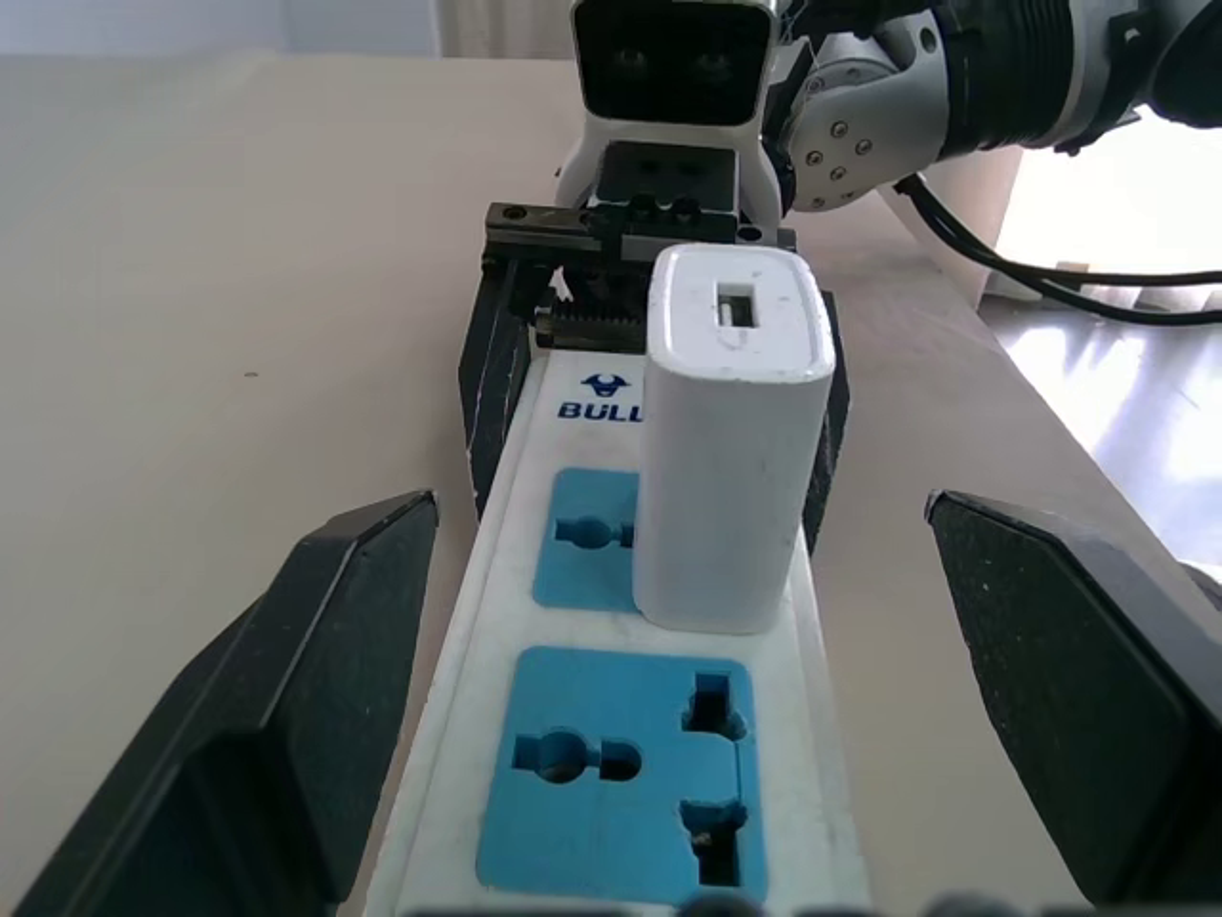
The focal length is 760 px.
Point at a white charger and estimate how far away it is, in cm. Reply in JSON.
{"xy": [739, 363], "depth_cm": 9.1}
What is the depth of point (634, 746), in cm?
9.3
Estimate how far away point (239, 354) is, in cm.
22.9
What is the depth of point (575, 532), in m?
0.128
